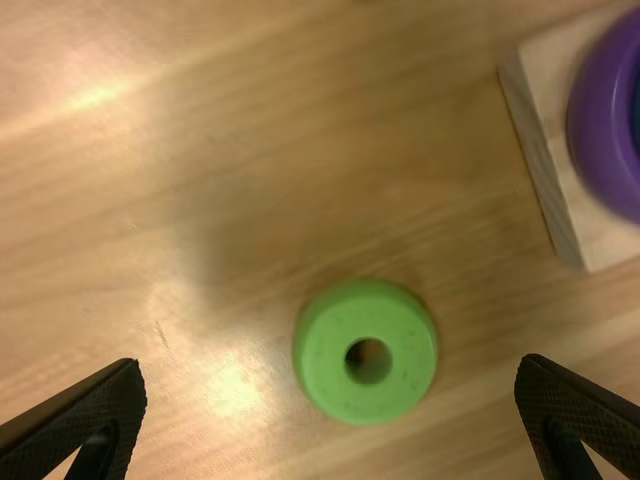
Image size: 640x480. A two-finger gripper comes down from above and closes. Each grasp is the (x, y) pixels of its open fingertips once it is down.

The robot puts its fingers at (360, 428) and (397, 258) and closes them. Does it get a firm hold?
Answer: Yes

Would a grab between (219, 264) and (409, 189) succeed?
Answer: No

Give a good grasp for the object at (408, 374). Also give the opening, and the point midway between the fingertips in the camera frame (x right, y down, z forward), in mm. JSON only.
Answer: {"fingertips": [[272, 379], [451, 304]], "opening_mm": 75, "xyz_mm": [15, 40, 150]}

